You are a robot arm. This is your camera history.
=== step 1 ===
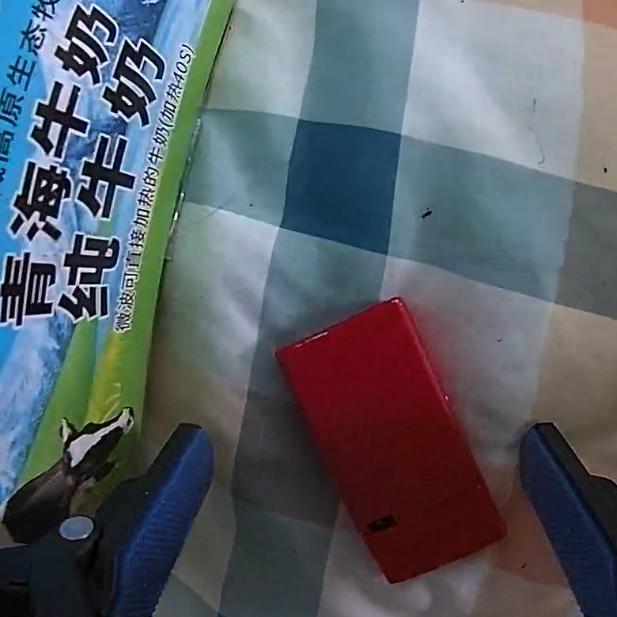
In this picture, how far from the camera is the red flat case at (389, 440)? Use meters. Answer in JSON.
{"answer_m": 0.110}
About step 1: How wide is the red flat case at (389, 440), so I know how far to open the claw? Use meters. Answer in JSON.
{"answer_m": 0.034}
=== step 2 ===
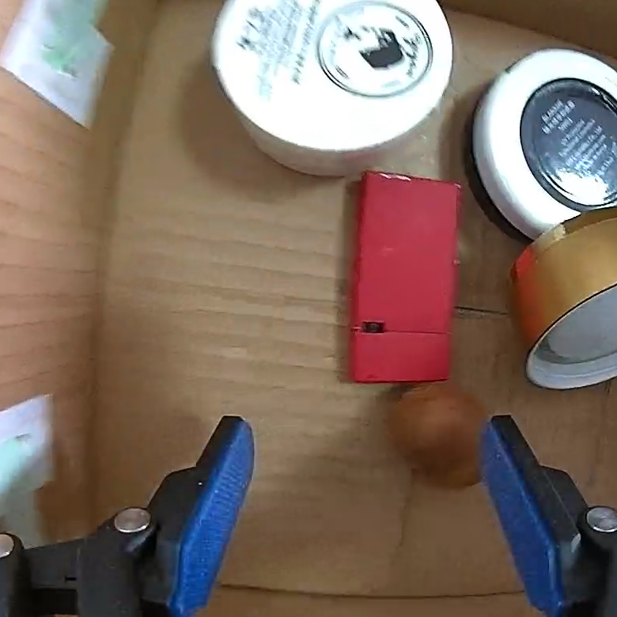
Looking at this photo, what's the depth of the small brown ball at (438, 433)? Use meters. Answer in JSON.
{"answer_m": 0.146}
